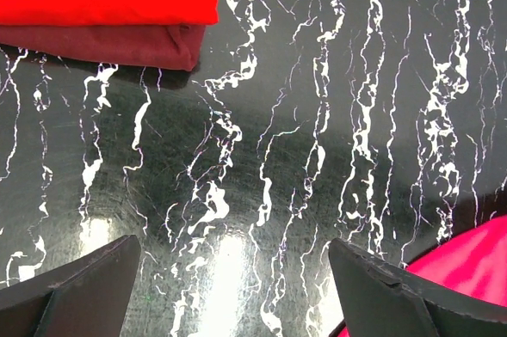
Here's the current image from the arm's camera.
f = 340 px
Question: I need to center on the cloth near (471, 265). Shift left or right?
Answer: right

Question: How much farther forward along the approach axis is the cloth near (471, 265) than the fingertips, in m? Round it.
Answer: Close to 0.12 metres.

